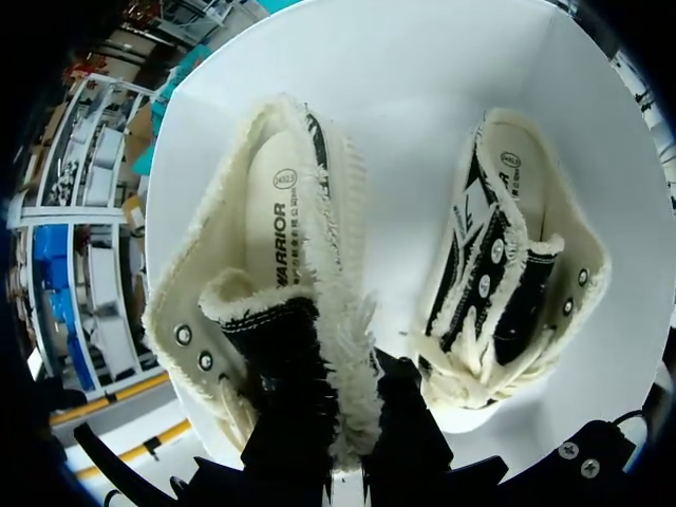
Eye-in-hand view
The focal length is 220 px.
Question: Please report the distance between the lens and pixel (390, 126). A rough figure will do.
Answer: 0.18 meters

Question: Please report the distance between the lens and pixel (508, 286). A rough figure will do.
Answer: 0.08 meters

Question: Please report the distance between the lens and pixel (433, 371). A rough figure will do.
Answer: 0.12 meters

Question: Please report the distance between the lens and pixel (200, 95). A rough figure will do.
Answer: 0.12 meters

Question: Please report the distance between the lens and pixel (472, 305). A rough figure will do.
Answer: 0.11 meters

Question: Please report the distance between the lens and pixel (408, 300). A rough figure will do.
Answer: 0.18 meters

